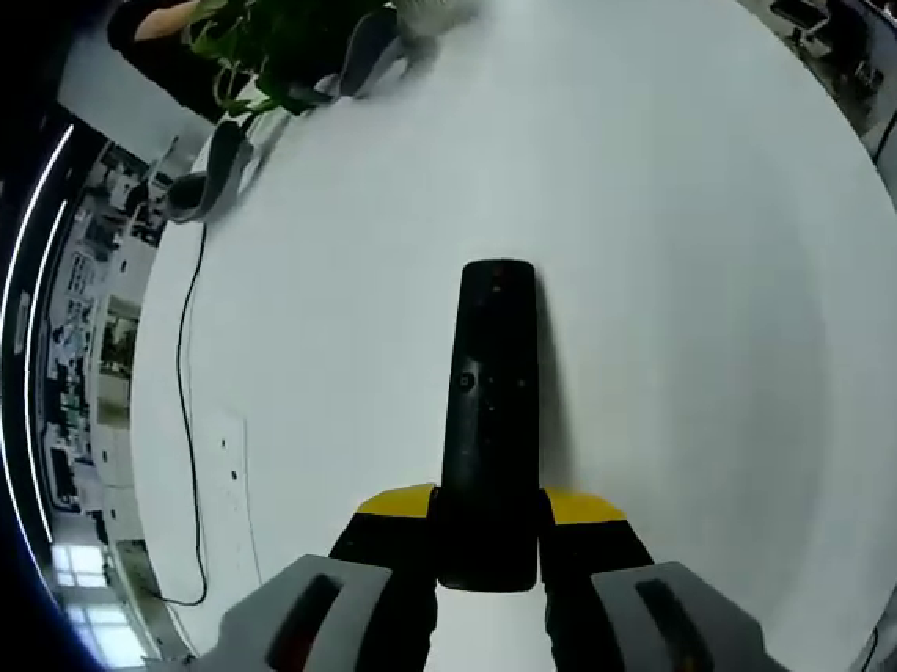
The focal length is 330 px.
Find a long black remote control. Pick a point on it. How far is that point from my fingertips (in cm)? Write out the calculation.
Where the fingertips would meet: pixel (486, 449), depth ≈ 12.4 cm
Long black remote control: pixel (487, 495), depth ≈ 10.6 cm
Ahead = object depth - fingertip depth = 10.6 - 12.4 = -1.8 cm
Right of the fingertips ≈ 0.1 cm
Down from the fingertips ≈ 1.1 cm
Straight-line distance = √(ahead² + right² + down²) = √((-1.8)² + 0.1² + 1.1²) = 2.1 cm
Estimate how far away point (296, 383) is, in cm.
20.8
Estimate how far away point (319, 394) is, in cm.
19.9
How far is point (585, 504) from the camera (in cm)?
8.7
